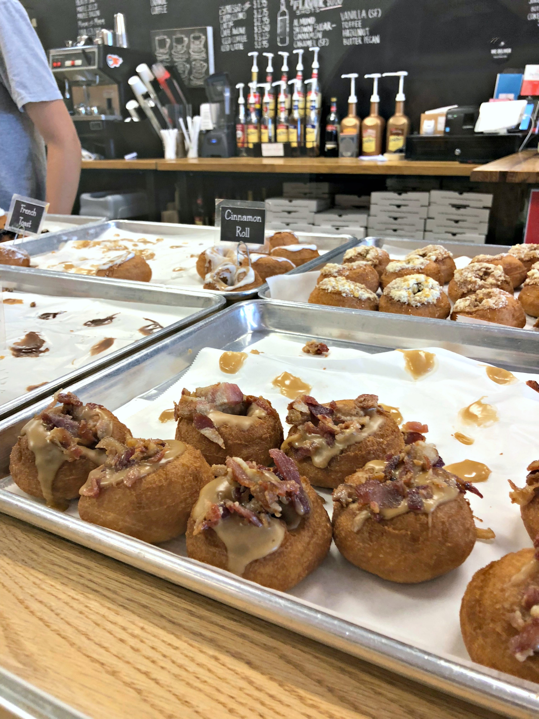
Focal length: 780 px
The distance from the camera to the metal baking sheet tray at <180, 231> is 146.0 cm.
